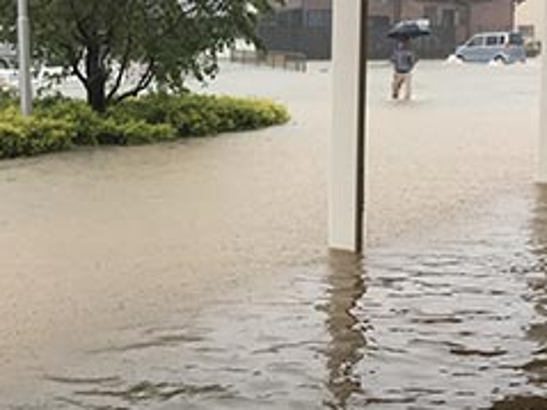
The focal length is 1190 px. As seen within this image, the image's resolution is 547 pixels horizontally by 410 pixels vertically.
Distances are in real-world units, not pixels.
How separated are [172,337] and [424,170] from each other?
28.0 feet

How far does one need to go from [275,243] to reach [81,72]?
993 centimetres

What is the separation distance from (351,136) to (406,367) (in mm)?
3316

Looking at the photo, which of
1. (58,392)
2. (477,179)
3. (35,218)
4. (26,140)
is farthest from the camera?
(26,140)

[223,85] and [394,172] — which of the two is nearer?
[394,172]

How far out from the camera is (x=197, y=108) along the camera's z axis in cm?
1926

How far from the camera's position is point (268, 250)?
29.1 ft

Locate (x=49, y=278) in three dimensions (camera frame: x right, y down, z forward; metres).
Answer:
(-1.49, 0.49, 7.85)

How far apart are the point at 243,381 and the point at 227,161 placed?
33.1ft

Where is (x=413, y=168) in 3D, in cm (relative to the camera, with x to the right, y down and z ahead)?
(167, -43, 1459)

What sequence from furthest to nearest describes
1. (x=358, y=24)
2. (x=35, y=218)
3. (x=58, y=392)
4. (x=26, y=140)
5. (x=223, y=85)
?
(x=223, y=85)
(x=26, y=140)
(x=35, y=218)
(x=358, y=24)
(x=58, y=392)

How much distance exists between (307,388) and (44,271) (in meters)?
3.34

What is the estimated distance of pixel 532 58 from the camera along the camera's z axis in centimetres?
4773

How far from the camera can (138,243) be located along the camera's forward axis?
30.2 ft

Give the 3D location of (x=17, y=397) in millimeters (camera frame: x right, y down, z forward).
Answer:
(-1117, 837, 5109)

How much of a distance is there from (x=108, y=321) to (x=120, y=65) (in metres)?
12.2

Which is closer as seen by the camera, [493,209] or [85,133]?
[493,209]

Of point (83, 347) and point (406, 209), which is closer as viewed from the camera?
point (83, 347)

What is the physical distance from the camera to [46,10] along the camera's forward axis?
1733 centimetres

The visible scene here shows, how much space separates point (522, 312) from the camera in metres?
6.71

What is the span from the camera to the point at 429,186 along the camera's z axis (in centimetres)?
1276

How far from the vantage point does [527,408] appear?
4.93 meters

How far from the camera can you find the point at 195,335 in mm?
6219
